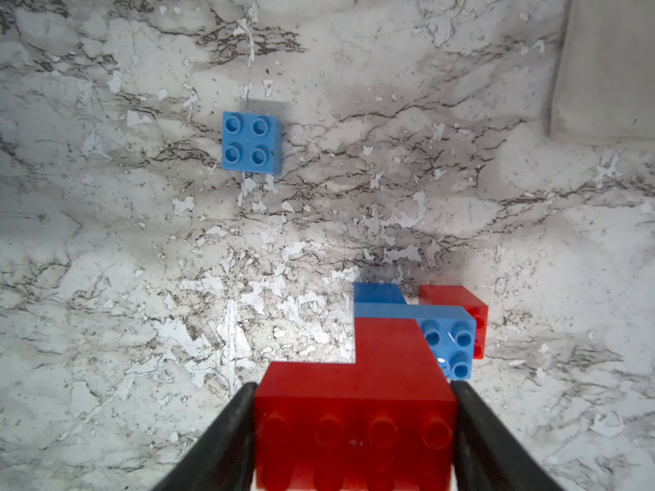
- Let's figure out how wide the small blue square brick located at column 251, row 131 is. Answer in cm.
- A grasp on the small blue square brick located at column 251, row 131 requires a jaw opening of about 3.5 centimeters.
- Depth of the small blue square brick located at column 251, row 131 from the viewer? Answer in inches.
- The estimated depth of the small blue square brick located at column 251, row 131 from the camera is 6.6 inches.
